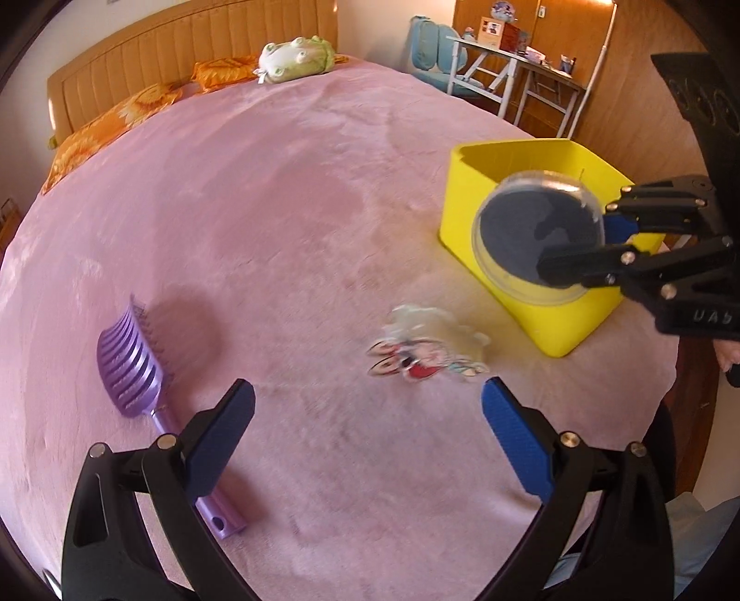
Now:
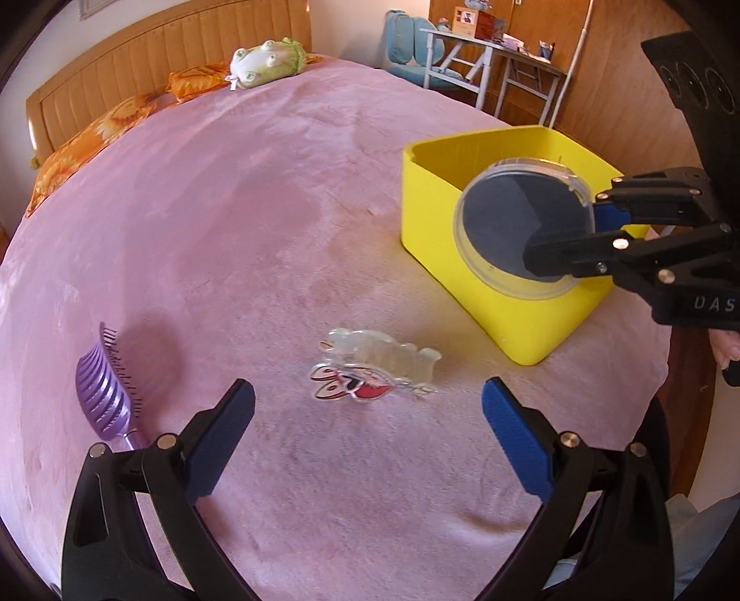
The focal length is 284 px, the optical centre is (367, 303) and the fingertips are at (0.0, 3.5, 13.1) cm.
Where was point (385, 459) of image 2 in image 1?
[434, 438]
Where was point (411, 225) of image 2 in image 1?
[452, 221]
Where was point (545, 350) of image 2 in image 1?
[570, 345]
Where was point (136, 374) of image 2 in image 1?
[168, 349]
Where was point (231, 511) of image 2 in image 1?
[271, 493]
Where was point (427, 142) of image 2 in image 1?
[473, 145]
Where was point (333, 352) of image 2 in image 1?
[390, 330]
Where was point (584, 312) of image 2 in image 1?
[604, 312]
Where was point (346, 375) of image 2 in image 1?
[404, 351]
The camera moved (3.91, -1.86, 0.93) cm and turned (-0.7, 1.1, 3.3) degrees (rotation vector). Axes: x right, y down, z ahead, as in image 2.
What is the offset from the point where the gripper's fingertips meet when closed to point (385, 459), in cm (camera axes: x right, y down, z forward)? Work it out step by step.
Same point in image 1: (434, 438)
Lens distortion: too large to triangulate
Depth ≈ 18.3 cm
Right of the camera ≈ 1.3 cm
Down from the camera ≈ 11.3 cm
Offset = (right, down, depth) - fingertips = (1.3, 11.3, 18.3) - (0.0, 3.5, 13.1) = (1.3, 7.8, 5.2) cm
Between the fingers? no
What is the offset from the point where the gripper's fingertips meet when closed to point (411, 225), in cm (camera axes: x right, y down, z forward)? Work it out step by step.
Same point in image 1: (452, 221)
Lens distortion: too large to triangulate
Depth ≈ 29.0 cm
Right of the camera ≈ 4.6 cm
Down from the camera ≈ -8.3 cm
Offset = (right, down, depth) - fingertips = (4.6, -8.3, 29.0) - (0.0, 3.5, 13.1) = (4.6, -11.8, 15.9) cm
Between the fingers? no
